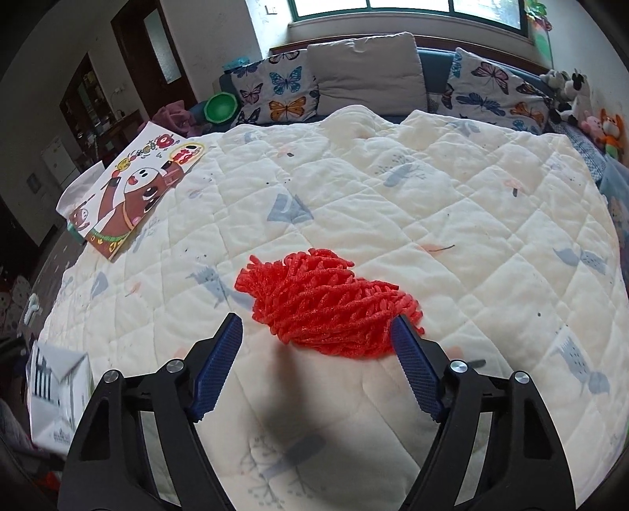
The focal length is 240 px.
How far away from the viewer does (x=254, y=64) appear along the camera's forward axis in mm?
1109

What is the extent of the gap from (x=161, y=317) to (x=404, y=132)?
0.338m

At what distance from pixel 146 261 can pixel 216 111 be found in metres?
1.595

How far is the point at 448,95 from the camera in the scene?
89.5cm

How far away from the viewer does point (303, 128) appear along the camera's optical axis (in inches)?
12.91

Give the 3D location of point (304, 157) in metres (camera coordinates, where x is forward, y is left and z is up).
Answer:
(0.270, 0.014, 0.113)

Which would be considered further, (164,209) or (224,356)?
(164,209)

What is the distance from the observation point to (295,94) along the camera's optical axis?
1149 millimetres

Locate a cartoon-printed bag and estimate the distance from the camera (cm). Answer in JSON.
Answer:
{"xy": [133, 196], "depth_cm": 29.9}

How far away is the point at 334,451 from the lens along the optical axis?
97 millimetres

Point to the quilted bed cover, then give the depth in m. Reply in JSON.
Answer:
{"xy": [393, 196], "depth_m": 0.205}

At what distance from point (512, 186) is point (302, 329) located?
9.70 inches

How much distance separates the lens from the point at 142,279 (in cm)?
21.1

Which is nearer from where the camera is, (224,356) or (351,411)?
(224,356)

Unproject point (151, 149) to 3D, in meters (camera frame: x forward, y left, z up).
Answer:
(0.338, 0.301, 0.190)

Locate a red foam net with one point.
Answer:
(330,302)

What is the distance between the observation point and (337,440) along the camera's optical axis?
10.1 centimetres

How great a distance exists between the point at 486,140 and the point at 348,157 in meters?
0.182

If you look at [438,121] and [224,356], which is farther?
[438,121]

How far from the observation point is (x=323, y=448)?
9.9 centimetres
